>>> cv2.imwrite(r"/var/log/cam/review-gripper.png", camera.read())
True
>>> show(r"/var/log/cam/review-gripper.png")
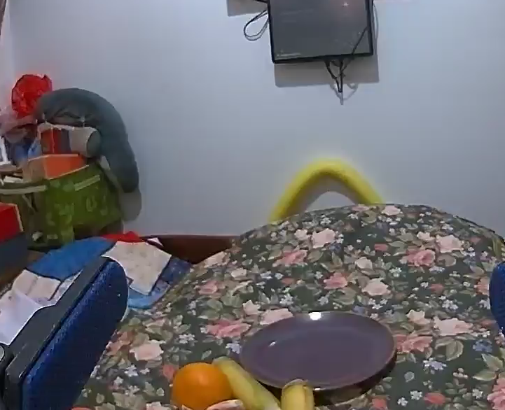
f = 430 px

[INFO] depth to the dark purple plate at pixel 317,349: 1.8 ft.
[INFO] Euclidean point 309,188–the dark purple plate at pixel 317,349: 4.1 ft.
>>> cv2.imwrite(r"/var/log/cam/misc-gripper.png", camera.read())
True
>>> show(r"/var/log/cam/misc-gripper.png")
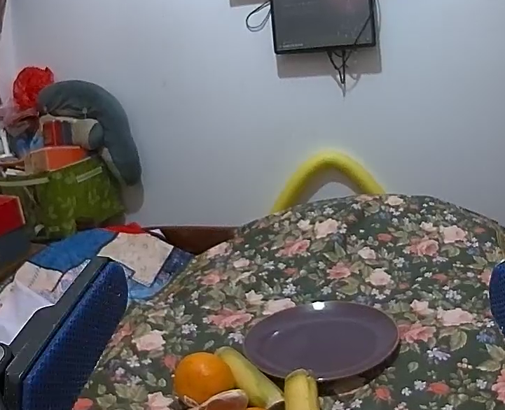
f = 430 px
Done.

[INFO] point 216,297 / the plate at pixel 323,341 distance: 0.6 ft.
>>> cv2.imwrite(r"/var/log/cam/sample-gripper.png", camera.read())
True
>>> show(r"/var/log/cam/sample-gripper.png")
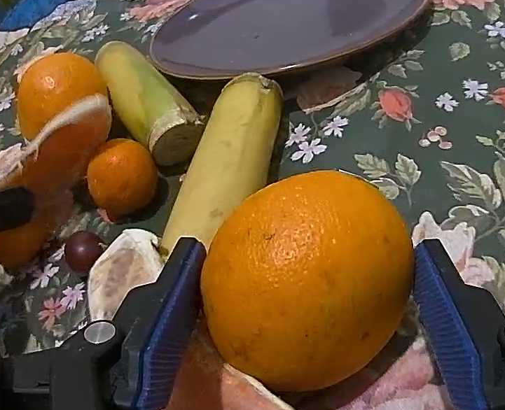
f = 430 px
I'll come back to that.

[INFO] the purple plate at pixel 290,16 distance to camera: 0.9 ft.
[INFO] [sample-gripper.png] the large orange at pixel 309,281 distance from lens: 0.3 ft.
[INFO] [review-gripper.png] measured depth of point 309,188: 5.8 ft.
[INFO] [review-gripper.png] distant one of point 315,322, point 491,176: Point 491,176.
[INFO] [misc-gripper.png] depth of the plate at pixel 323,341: 1.8 ft.
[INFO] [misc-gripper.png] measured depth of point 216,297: 2.2 ft.
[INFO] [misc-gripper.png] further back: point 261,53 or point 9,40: Point 9,40.
